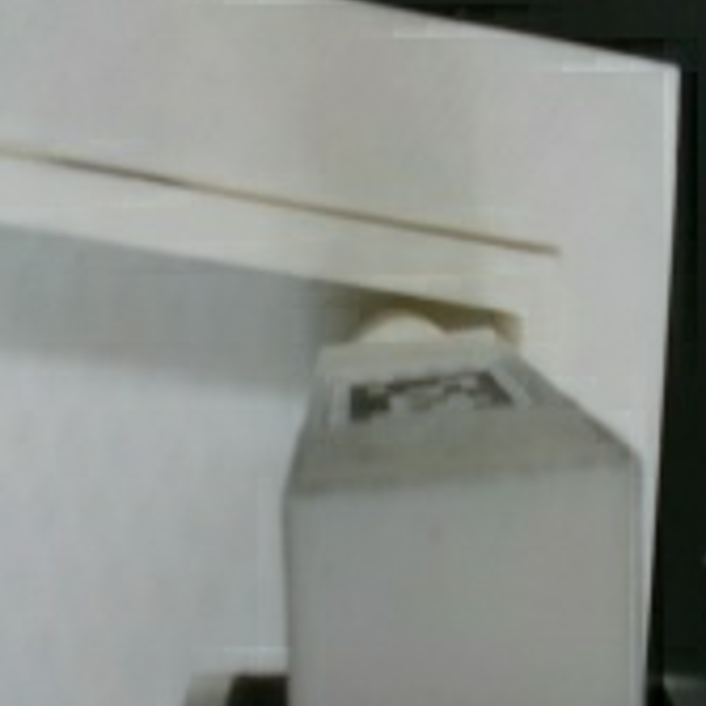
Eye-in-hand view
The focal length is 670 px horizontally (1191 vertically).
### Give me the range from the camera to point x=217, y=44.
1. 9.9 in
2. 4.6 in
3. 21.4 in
2.

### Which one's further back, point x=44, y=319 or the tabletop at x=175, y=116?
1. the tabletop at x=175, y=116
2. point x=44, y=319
2.

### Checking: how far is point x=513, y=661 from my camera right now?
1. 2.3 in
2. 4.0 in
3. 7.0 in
1.

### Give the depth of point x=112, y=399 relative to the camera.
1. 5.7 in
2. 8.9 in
1.

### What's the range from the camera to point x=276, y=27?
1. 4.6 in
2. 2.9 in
1.

